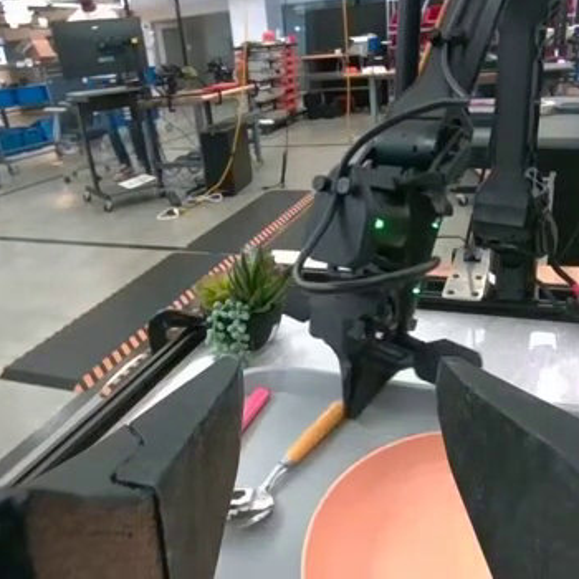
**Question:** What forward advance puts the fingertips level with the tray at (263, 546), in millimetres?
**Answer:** About 239 mm

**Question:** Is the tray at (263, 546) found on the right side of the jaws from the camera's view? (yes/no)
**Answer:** No

